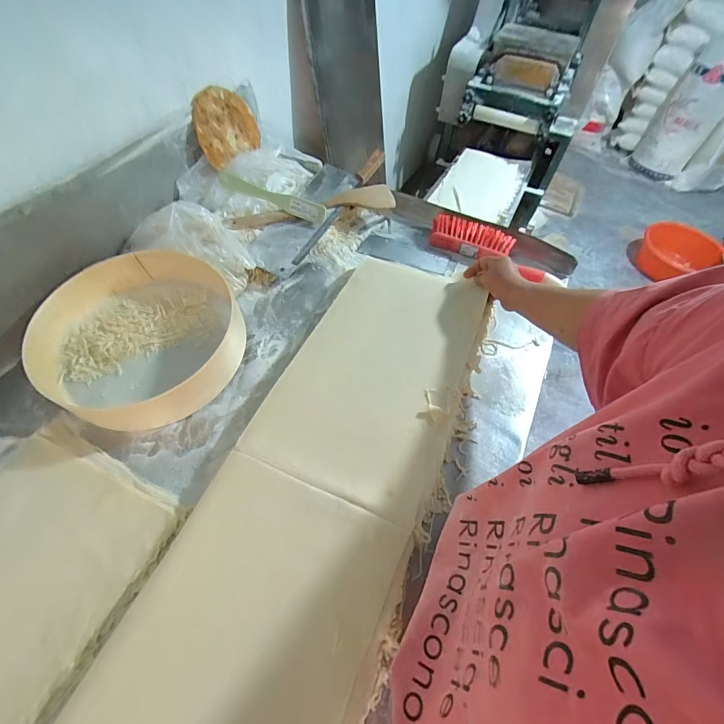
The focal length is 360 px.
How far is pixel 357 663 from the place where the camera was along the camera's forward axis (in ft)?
1.201

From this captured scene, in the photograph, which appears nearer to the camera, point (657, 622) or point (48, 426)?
point (657, 622)

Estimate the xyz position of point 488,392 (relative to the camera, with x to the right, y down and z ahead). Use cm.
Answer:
(20.8, 5.1, 59.9)

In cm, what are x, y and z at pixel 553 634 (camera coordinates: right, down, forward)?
(9.6, 13.7, 18.3)

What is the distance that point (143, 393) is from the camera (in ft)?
1.793

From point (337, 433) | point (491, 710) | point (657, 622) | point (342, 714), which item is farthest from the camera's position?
point (337, 433)

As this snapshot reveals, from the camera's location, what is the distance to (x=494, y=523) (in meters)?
0.299

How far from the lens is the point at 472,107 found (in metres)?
1.468

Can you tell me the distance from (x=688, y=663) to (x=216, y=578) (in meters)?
0.399

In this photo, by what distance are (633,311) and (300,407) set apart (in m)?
0.408

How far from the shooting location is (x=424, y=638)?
28.8 cm

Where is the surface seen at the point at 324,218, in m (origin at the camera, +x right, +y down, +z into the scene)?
(-0.078, -0.300, 0.759)

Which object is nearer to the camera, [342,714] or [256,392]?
[342,714]

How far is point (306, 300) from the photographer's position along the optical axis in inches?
27.55

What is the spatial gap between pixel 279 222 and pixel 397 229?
268 millimetres

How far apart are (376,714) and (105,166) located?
0.808 metres

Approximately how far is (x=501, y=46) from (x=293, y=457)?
1.769m

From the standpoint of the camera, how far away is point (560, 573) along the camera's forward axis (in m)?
0.188

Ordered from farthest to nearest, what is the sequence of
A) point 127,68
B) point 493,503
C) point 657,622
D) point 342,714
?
point 127,68 → point 342,714 → point 493,503 → point 657,622

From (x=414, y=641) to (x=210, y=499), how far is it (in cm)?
28.5

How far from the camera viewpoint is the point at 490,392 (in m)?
0.599

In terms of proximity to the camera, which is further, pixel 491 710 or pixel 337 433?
pixel 337 433

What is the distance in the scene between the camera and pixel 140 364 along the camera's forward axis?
1.890 feet
